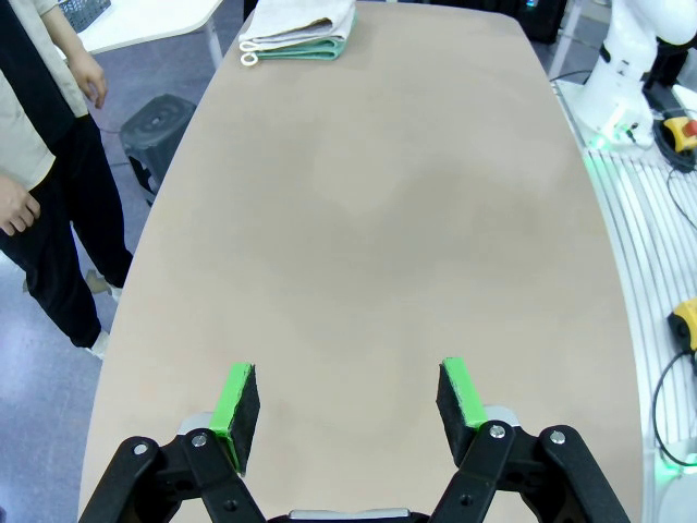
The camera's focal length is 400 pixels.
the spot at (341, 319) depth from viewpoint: 39.1 cm.
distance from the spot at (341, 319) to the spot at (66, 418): 135.7 cm.
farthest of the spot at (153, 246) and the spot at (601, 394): The spot at (153, 246).
